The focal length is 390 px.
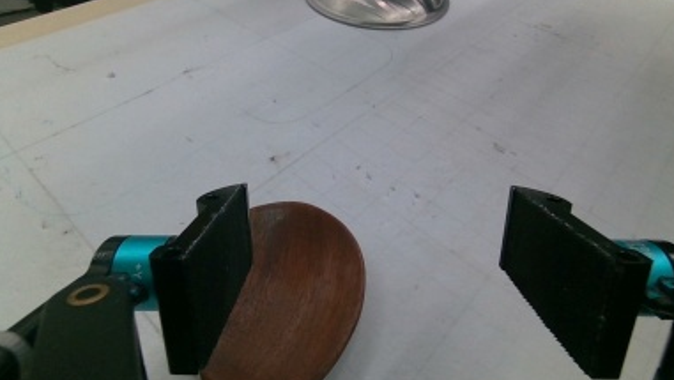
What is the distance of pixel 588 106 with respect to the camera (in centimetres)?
28.6

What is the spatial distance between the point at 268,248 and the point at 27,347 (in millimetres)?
123

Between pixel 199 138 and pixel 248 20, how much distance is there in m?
0.162

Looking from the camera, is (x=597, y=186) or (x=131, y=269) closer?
(x=131, y=269)

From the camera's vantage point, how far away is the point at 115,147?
0.784 feet

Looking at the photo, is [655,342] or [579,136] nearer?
[655,342]

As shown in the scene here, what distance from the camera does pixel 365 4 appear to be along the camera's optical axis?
371 mm

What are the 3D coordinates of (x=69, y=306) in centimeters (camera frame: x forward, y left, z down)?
(6.1, 4.3, 1.9)

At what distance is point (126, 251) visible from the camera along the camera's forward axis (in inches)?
3.04

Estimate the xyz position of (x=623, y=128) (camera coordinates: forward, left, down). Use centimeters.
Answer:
(27.2, -20.5, -4.4)

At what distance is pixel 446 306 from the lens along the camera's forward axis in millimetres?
180

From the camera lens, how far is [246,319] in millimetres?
159

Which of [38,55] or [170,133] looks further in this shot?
[38,55]

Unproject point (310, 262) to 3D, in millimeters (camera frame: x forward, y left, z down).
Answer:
(180, 12, 34)

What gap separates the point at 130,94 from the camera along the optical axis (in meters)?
0.273

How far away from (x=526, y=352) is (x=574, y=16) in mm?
367

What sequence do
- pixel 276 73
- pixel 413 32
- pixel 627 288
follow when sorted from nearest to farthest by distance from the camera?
pixel 627 288
pixel 276 73
pixel 413 32

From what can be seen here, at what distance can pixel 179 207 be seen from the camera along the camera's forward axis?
8.31 inches

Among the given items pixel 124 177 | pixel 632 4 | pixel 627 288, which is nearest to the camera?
pixel 627 288

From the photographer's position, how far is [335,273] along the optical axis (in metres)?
0.176

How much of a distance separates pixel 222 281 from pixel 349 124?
0.626 feet

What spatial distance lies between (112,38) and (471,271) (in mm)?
334

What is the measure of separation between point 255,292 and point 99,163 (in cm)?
13.7
